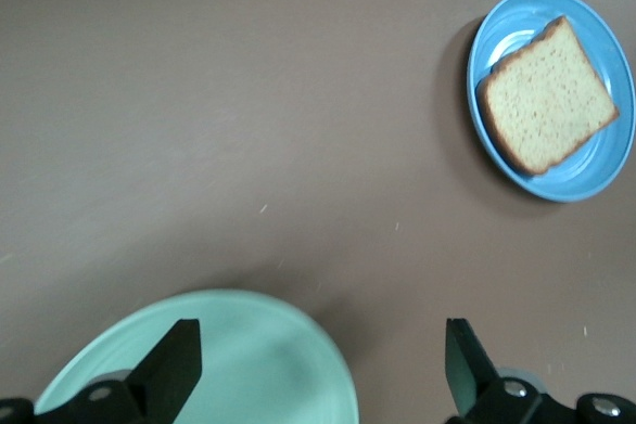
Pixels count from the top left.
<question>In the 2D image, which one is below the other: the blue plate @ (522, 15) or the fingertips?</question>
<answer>the fingertips</answer>
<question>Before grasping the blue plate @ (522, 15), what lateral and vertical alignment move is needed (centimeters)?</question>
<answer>right: 17.7, up: 19.0</answer>
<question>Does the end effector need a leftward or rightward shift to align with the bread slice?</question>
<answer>right</answer>
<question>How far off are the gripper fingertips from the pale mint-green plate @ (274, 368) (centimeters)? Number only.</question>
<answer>15.6</answer>
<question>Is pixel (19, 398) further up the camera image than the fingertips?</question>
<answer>no</answer>
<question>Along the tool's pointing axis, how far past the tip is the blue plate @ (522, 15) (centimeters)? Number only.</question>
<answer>26.0</answer>
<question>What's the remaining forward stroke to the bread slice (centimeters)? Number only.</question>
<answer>21.6</answer>
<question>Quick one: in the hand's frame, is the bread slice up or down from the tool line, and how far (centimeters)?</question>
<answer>up: 10.5</answer>
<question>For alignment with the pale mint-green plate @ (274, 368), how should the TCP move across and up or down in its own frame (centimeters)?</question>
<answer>left: 4.4, down: 8.8</answer>
